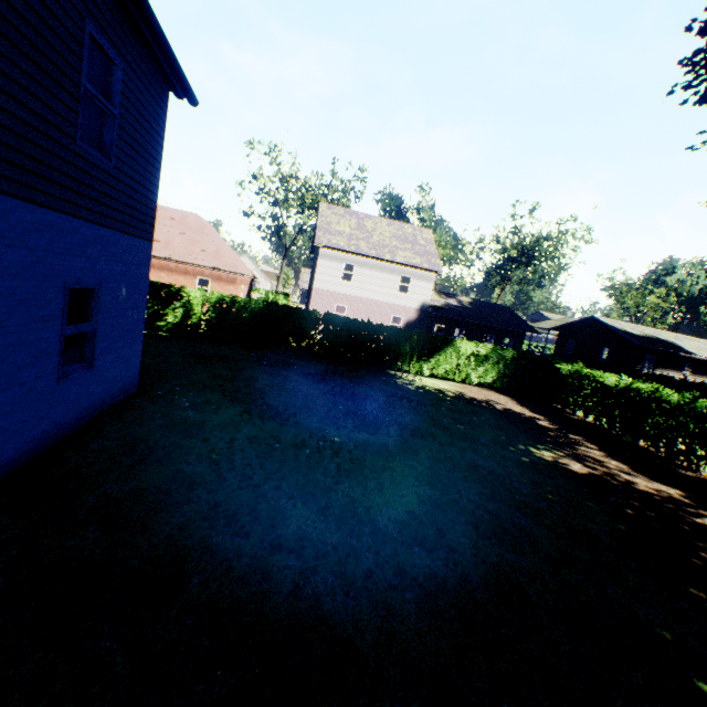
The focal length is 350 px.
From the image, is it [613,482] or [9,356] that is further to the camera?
[613,482]

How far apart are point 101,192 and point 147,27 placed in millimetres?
2763

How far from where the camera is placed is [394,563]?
447 cm

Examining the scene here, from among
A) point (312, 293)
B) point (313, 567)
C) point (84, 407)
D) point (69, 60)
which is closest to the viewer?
point (313, 567)

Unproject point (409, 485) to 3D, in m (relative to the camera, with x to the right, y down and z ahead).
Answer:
(1.04, 2.45, 6.57)

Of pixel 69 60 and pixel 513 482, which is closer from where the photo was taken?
pixel 69 60

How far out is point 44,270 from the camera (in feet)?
15.5

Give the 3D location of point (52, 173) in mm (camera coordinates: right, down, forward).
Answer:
(-3879, -2313, 4555)

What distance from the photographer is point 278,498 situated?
5.35 m

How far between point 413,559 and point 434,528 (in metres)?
0.89

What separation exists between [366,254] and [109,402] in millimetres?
24508

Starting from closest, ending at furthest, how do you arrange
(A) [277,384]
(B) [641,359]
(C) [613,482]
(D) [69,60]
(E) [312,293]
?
(D) [69,60] → (C) [613,482] → (A) [277,384] → (E) [312,293] → (B) [641,359]

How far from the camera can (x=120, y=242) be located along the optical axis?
259 inches

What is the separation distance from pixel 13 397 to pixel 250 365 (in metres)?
8.81

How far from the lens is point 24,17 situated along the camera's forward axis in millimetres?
3770

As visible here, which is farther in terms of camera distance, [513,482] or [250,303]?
[250,303]

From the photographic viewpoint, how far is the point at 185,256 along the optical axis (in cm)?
2736

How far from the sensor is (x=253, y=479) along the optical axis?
5715 millimetres

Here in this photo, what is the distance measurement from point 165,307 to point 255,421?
404 inches

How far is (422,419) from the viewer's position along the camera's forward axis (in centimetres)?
1088

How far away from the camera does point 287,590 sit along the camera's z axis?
12.4 ft

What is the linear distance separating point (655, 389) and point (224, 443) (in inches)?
535

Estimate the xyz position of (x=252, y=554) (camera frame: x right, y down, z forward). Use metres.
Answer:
(-1.19, 2.36, 4.17)
